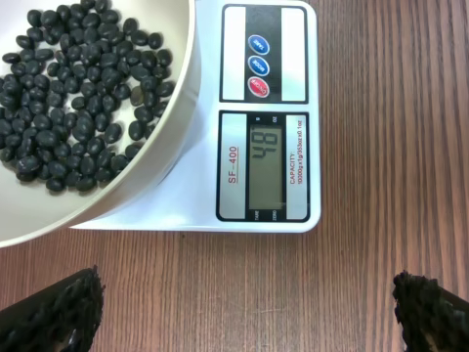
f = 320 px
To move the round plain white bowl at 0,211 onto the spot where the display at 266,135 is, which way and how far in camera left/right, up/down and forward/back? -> Right 13.6 centimeters, up 4.3 centimeters, forward 3.6 centimeters.
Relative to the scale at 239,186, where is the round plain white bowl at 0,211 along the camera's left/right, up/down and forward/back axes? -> Left 12.0 centimeters, down 1.2 centimeters, back 3.2 centimeters.
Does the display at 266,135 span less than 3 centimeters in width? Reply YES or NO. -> YES.
